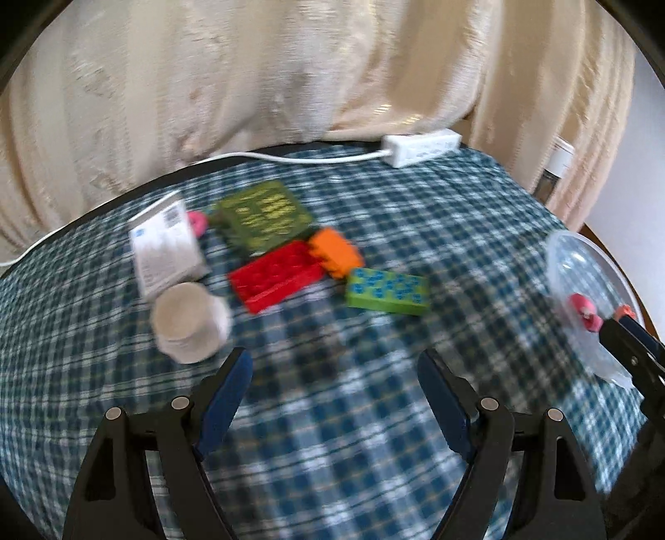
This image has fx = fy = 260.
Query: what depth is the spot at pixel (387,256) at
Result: Looking through the camera, the spot at pixel (387,256) is about 23.1 centimeters away.
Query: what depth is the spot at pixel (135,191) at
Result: Looking through the camera, the spot at pixel (135,191) is about 30.9 centimeters away.
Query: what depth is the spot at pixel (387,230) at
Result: Looking through the camera, the spot at pixel (387,230) is about 25.5 centimeters away.
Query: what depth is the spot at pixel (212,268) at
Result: Looking through the camera, the spot at pixel (212,268) is about 21.5 centimeters away.
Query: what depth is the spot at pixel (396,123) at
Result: Looking through the camera, the spot at pixel (396,123) is about 32.1 centimeters away.
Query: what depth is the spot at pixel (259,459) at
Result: Looking through the camera, the spot at pixel (259,459) is about 12.4 centimeters away.
